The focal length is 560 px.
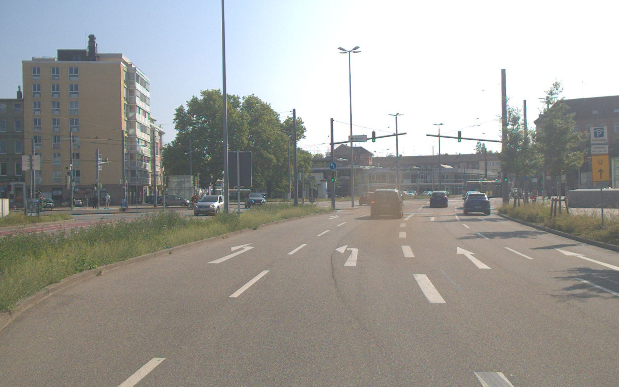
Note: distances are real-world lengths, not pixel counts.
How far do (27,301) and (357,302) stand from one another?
4.35 meters

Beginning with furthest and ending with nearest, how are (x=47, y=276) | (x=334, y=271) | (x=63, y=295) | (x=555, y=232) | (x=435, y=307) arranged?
(x=555, y=232)
(x=334, y=271)
(x=47, y=276)
(x=63, y=295)
(x=435, y=307)

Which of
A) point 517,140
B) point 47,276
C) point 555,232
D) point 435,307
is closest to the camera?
point 435,307

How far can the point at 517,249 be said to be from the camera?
15.4 metres

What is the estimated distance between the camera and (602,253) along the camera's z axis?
14.6 metres

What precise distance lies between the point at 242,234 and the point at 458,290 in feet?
40.9

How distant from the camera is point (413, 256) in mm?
13733

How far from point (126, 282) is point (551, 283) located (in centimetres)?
734

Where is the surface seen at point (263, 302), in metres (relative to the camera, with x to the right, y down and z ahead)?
(-0.63, 1.45, 7.74)

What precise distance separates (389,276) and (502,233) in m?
12.5

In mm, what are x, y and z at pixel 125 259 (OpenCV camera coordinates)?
(-3860, 1321, 11749)

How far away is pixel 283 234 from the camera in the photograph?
67.5 ft

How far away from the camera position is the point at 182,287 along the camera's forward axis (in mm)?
8986

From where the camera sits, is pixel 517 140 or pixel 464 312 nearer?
pixel 464 312

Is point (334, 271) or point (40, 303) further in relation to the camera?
point (334, 271)

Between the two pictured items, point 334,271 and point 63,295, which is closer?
point 63,295

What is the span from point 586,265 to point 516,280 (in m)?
3.00

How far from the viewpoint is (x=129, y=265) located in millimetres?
11730

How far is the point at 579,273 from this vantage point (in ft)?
35.6

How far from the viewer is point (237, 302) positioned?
25.4ft

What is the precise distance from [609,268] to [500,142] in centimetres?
2698

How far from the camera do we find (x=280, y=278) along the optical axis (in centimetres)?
984

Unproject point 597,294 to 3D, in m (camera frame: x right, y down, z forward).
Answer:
(4.51, 1.50, 8.58)
